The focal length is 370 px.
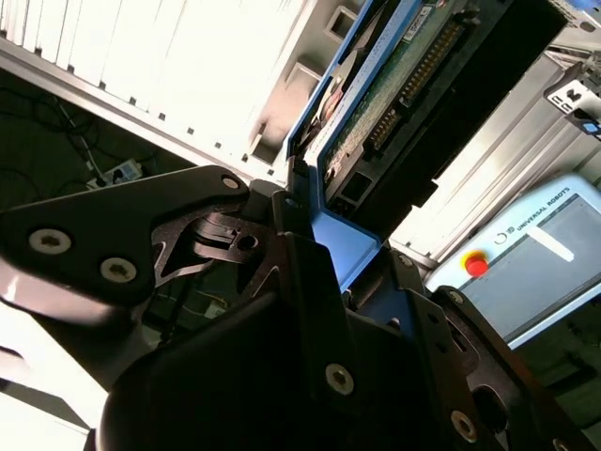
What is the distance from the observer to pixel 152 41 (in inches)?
17.22

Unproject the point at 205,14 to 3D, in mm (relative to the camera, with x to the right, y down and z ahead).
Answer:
(-107, -239, 421)

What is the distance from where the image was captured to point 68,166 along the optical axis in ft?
4.694

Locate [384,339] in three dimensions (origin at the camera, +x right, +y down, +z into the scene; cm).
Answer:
(2.1, 2.8, 9.0)

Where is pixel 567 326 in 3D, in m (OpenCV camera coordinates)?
(1.312, 0.503, 1.795)

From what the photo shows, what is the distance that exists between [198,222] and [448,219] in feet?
1.682

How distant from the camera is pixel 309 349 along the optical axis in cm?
6.9

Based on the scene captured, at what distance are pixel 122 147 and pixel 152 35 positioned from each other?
107.5cm

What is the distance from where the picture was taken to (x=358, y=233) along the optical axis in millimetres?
124

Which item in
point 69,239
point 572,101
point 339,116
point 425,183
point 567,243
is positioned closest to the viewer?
point 69,239

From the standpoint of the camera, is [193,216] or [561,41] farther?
[561,41]

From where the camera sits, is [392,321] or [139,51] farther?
[139,51]

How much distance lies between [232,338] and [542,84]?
0.525m

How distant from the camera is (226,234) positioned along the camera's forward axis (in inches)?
4.25

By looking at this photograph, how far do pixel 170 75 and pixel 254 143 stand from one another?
13.2cm

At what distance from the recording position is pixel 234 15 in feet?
1.379

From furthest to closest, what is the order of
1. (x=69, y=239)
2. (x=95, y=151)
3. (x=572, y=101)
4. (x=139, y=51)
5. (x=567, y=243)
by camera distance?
(x=95, y=151)
(x=567, y=243)
(x=139, y=51)
(x=572, y=101)
(x=69, y=239)

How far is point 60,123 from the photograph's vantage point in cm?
134.5

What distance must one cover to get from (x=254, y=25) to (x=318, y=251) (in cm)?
40.8

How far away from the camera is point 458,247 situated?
21.91 inches

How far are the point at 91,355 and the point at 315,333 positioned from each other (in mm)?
40

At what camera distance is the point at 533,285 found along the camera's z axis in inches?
22.40

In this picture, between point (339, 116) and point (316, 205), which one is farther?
point (339, 116)
